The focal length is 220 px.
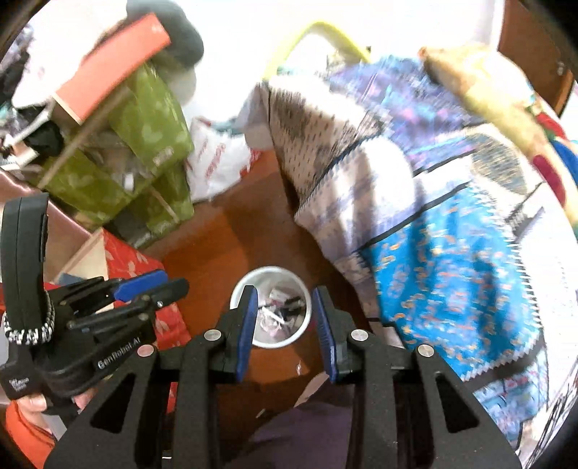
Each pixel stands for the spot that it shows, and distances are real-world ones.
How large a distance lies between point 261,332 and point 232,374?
0.570 m

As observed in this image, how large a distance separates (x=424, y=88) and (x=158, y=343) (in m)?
0.887

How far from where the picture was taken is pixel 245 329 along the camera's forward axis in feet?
0.287

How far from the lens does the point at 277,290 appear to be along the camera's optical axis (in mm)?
643

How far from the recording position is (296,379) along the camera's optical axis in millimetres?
563

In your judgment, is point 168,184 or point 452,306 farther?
point 168,184

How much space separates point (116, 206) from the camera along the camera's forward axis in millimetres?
511

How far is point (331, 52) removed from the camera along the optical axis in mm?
813

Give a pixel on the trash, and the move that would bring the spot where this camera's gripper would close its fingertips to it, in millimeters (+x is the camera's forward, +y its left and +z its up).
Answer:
[278,314], offset (491, 11, -182)

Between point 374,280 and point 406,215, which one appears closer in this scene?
point 406,215

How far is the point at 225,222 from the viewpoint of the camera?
81.5 centimetres

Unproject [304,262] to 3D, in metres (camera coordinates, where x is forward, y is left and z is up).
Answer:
(0.711, -0.071, -0.076)

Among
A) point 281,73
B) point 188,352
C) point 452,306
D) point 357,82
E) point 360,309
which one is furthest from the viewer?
point 281,73

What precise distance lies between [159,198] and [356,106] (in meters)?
0.685

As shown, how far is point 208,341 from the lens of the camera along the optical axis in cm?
7.3

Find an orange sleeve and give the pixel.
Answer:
(22, 437)

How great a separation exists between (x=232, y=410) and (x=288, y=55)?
139.3 cm

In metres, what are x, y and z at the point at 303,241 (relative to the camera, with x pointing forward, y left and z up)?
(0.742, -0.072, -0.008)

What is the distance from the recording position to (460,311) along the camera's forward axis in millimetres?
203
